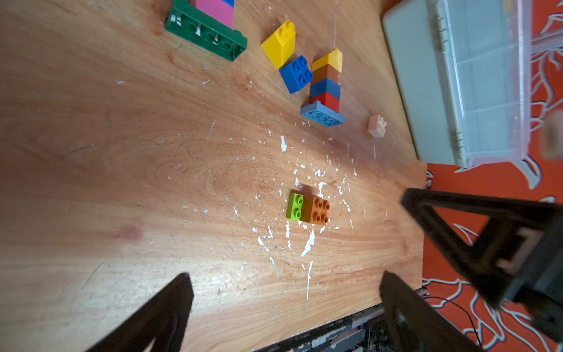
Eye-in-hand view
Question: How far in the gripper's pointing direction does the small blue brick at x=296, y=74 lie beyond the fingertips?
a. 21cm b. 44cm
Answer: a

Question: Gripper needs to go left or right to reach the small blue brick at x=296, y=74?
a. right b. left
Answer: a

